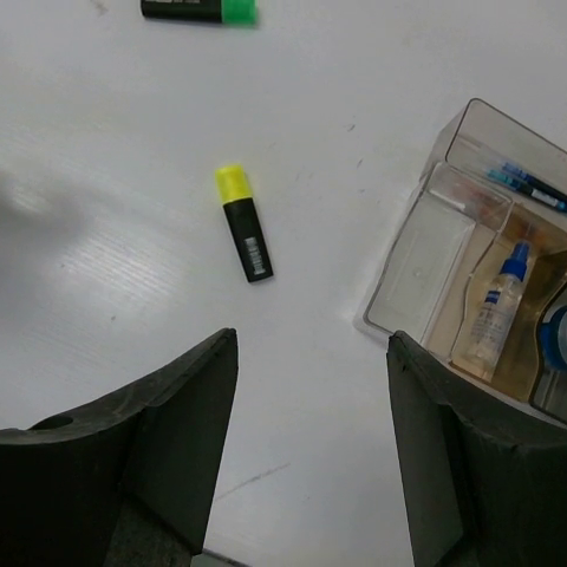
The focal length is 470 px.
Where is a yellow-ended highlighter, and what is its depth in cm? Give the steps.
Location: (236, 195)
Edges: (227, 167), (261, 279)
Apparent size = √((261 − 227)² + (279 − 167)²) = 117 px
Physical size ≈ 10.4 cm
Distance = focal length × physical size / apparent size = 470 × 10.4 / 117 = 41.8 cm
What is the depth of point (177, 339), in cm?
39.5
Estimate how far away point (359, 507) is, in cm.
40.9
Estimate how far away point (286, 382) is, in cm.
41.0
